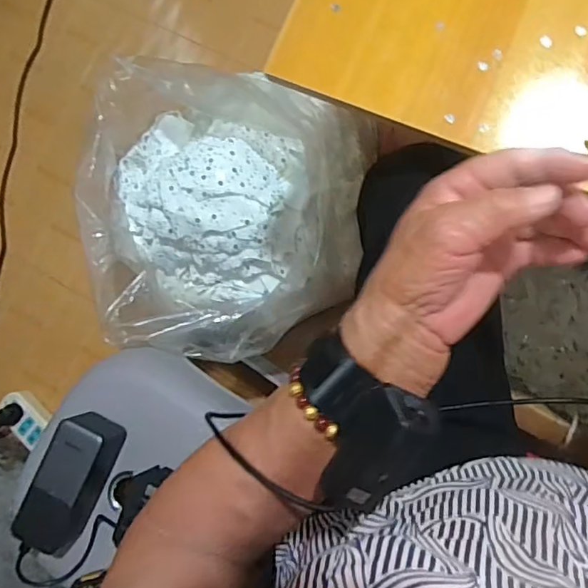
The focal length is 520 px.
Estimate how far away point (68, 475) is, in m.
0.54
